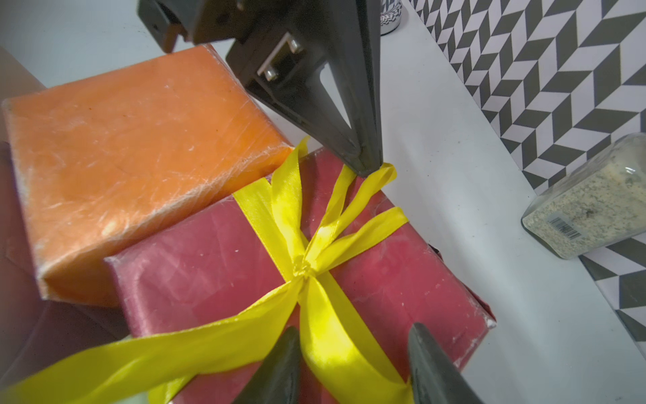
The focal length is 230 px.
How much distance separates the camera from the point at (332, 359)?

roughly 76 millimeters

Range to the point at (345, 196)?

roughly 129 millimeters

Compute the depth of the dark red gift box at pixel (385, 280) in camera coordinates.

roughly 112 millimeters

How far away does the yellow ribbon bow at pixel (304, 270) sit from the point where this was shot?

roughly 106 millimeters

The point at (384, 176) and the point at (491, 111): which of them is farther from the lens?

the point at (491, 111)

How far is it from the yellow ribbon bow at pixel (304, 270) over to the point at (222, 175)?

roughly 71 millimeters

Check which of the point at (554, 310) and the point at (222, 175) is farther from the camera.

the point at (554, 310)

